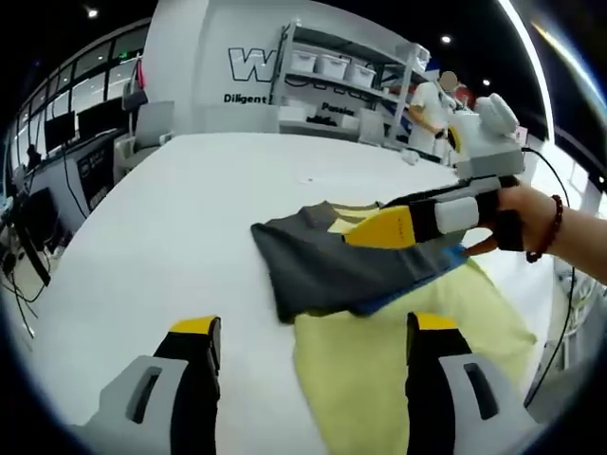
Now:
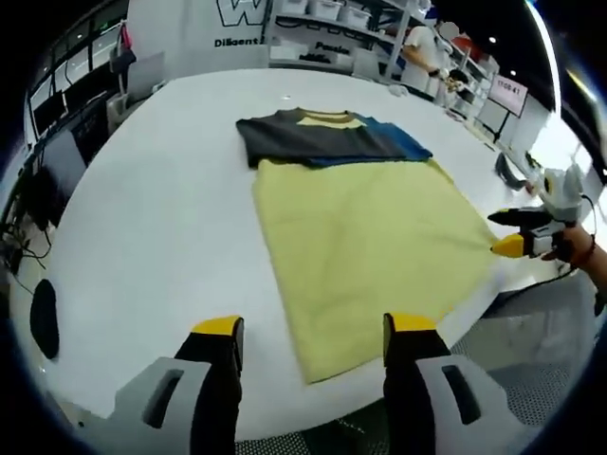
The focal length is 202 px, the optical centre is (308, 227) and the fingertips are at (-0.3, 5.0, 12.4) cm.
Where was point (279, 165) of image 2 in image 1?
[321, 318]
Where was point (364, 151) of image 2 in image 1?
[414, 274]
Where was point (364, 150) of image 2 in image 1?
[414, 273]
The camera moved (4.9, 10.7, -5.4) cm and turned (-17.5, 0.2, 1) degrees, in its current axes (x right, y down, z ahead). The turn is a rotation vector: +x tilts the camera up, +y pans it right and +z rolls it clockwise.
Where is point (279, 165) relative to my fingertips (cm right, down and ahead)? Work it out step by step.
In image 1: (321, 318)
Lens distortion: too large to triangulate
Depth by eye ~ 24.3 cm
Right of the camera ~ -3.6 cm
Down from the camera ~ -7.8 cm
From the fingertips = (right, down, depth) - fingertips = (-3.6, -7.8, 24.3) - (-0.3, 5.0, 12.4) = (-3.3, -12.8, 11.9) cm
Would the fingertips close on that exact spot? no
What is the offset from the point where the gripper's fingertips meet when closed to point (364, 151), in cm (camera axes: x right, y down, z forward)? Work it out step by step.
In image 1: (414, 274)
Lens distortion: too large to triangulate
Depth by eye ~ 30.1 cm
Right of the camera ~ 9.1 cm
Down from the camera ~ -12.4 cm
From the fingertips = (right, down, depth) - fingertips = (9.1, -12.4, 30.1) - (-0.3, 5.0, 12.4) = (9.4, -17.4, 17.7) cm
Would the fingertips close on that exact spot? no
